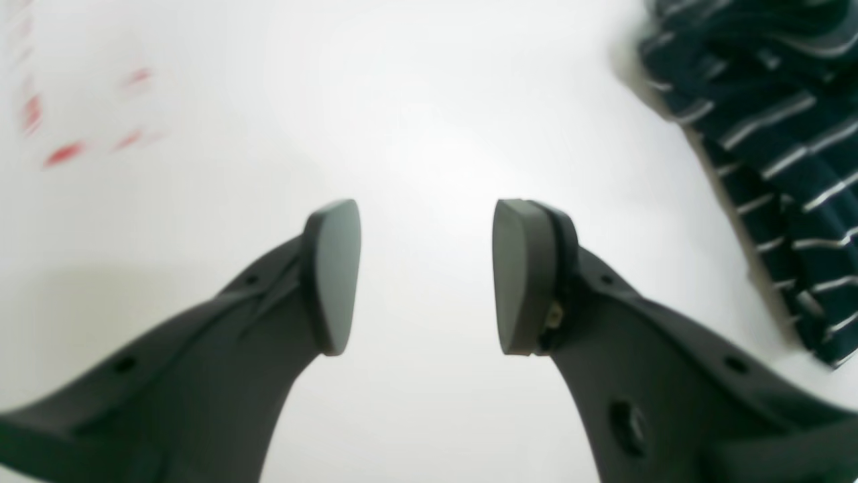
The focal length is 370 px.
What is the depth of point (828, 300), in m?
0.229
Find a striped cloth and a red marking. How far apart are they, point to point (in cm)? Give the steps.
Striped cloth: at (749, 59), depth ~ 23.4 cm
Red marking: at (70, 149), depth ~ 22.0 cm
Difference across the image ~ 43.4 cm
Depth difference = 23.4 - 22.0 = 1.4 cm
Total distance = sqrt(difference across the image**2 + depth difference**2) = sqrt(43.4**2 + 1.4**2) = 43.4 cm
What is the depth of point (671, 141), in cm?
24.4
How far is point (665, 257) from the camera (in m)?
0.240
